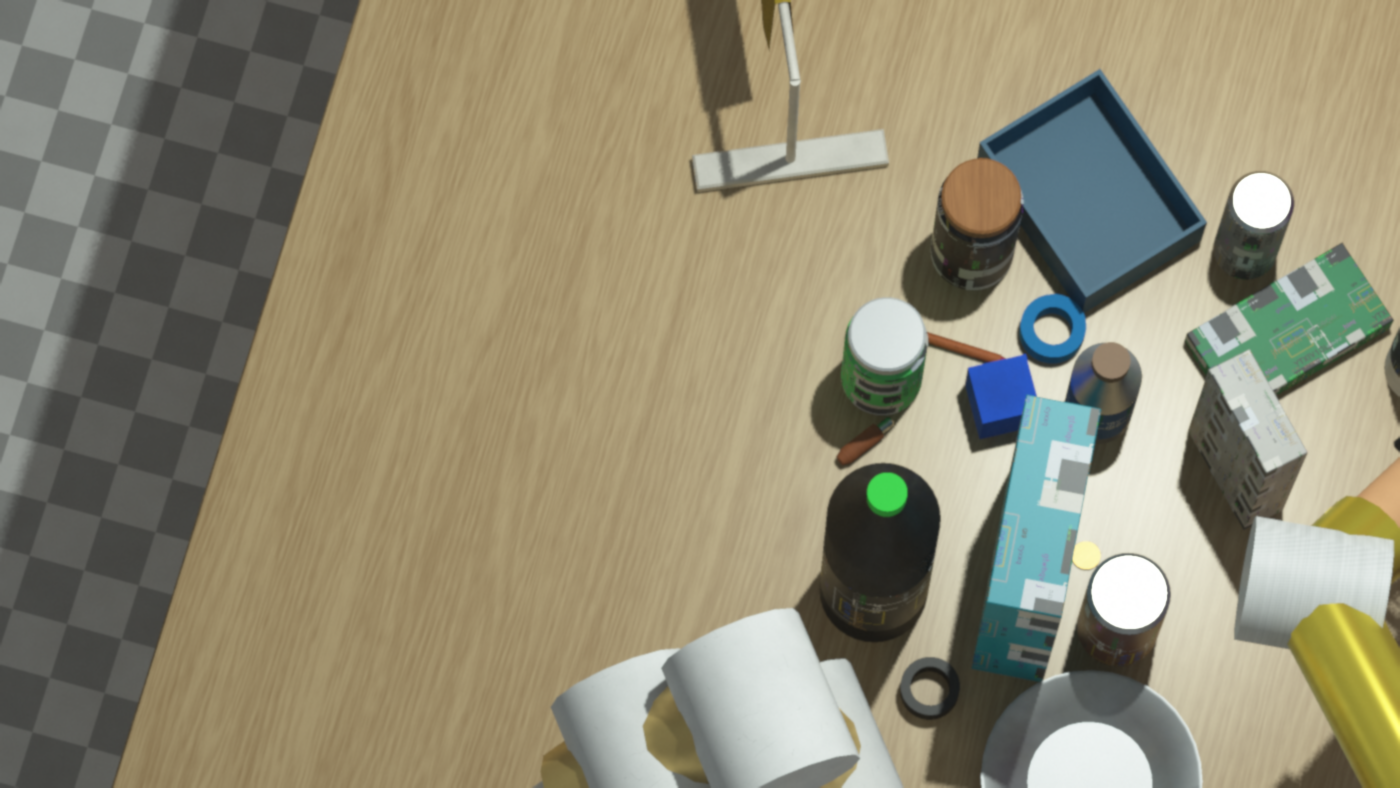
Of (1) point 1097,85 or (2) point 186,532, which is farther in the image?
(2) point 186,532

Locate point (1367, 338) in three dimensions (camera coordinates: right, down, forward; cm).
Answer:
(54.6, -4.5, 429.1)

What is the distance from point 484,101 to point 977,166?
17.38 inches

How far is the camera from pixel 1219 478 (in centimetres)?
425.5

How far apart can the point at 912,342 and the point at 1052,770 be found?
1.188 ft

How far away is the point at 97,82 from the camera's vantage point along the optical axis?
5.127 m

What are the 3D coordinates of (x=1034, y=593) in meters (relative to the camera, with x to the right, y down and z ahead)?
(0.256, 0.152, 4.009)

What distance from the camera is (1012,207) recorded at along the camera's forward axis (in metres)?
4.175

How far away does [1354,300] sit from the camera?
428.7 cm

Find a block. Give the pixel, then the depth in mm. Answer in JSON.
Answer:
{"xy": [999, 394], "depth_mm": 4241}

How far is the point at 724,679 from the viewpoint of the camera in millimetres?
3735

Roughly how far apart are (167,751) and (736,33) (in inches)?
30.04

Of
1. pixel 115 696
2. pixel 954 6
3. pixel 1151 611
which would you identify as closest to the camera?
pixel 1151 611

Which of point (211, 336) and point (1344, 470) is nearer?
point (1344, 470)

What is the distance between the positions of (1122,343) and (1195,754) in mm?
353

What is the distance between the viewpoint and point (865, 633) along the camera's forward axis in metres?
4.207

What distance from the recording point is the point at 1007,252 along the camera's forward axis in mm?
4244

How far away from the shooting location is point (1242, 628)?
3.849 m
